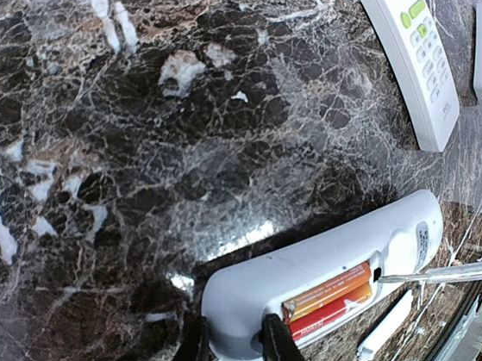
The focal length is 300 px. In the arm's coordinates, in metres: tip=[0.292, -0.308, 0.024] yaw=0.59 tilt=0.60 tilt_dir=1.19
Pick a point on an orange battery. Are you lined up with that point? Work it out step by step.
Orange battery: at (298, 307)
Going straight down, the gripper lands at: (237, 327)
Offset right in the picture ≈ 0.019 m
Offset up in the picture ≈ 0.005 m
Picture right, in the arm's axes = (cos(yaw), sin(yaw)) = (cos(0.59), sin(0.59)) = (0.831, 0.556)
Picture up, in the arm's axes = (-sin(yaw), cos(yaw)) = (-0.556, 0.831)
Move = offset right · picture right + offset up · picture up = 0.019 · (0.831, 0.556) + 0.005 · (-0.556, 0.831) = (0.013, 0.015) m
New position = tip + move = (0.292, -0.308) + (0.013, 0.015) = (0.305, -0.293) m
Length of the move = √(0.013² + 0.015²) = 0.01985 m
Lined up (within 0.02 m)? 0.01985 < 0.02, so yes
